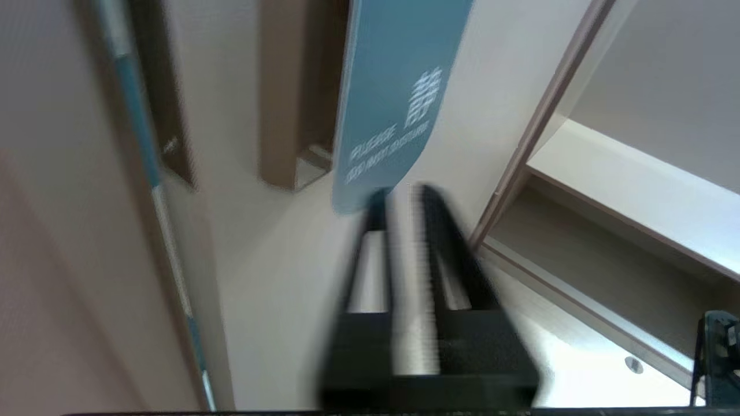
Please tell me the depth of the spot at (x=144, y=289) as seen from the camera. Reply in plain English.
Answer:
The distance from the camera to the spot at (x=144, y=289) comes out to 9.1 in.
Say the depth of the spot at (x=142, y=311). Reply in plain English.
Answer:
Looking through the camera, the spot at (x=142, y=311) is about 9.6 in away.
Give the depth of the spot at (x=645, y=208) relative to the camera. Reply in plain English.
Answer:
The distance from the camera to the spot at (x=645, y=208) comes out to 39.7 in.
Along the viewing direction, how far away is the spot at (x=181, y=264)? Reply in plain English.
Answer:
Seen from the camera, the spot at (x=181, y=264) lies at a depth of 9.2 in.
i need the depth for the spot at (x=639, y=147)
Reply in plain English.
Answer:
The spot at (x=639, y=147) sits 48.2 in from the camera.
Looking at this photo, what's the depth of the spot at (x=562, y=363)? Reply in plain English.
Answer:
The estimated depth of the spot at (x=562, y=363) from the camera is 41.4 in.
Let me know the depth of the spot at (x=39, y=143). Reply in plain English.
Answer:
From where the picture was taken, the spot at (x=39, y=143) is about 5.8 in away.
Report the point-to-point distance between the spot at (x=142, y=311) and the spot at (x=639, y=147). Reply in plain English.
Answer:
The spot at (x=142, y=311) and the spot at (x=639, y=147) sit about 57.1 in from each other.
